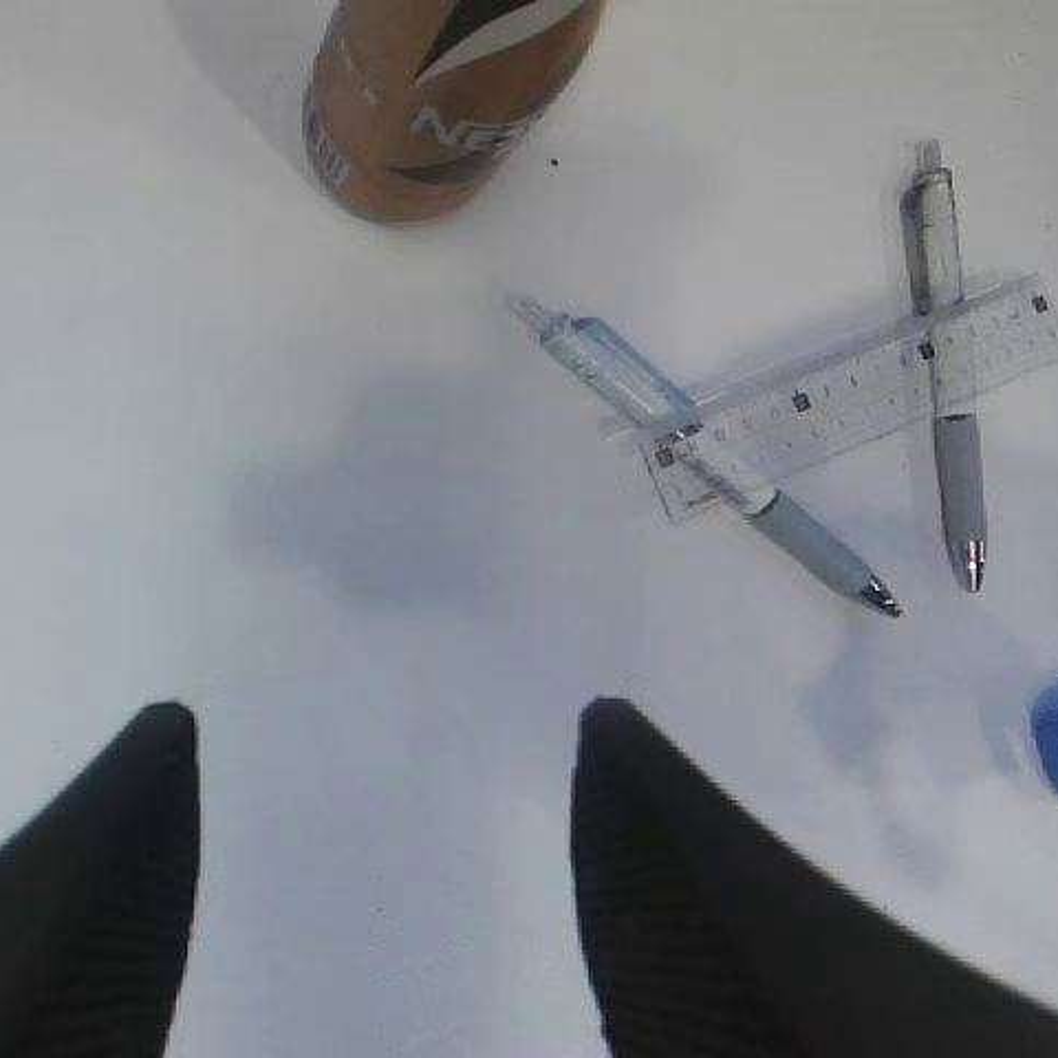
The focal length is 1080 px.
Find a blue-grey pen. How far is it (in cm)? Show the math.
Location: (596, 353)
Endpoints: (528, 297), (901, 611)
Apparent span = √((901 − 528)² + (611 − 297)²) = 488 px
Real span ≈ 14.9 cm
Depth = focal length × real span / apparent span = 1080 × 14.9 / 488 = 33.0 cm
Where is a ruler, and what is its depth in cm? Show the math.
Location: (801, 413)
Endpoints: (835, 351), (872, 440)
Apparent span = √((872 − 835)² + (440 − 351)²) = 96 px
Real span ≈ 3.0 cm
Depth = focal length × real span / apparent span = 1080 × 3.0 / 96 = 33.8 cm
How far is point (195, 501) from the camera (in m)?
0.291
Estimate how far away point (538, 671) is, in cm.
30.8
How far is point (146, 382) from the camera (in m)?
0.293
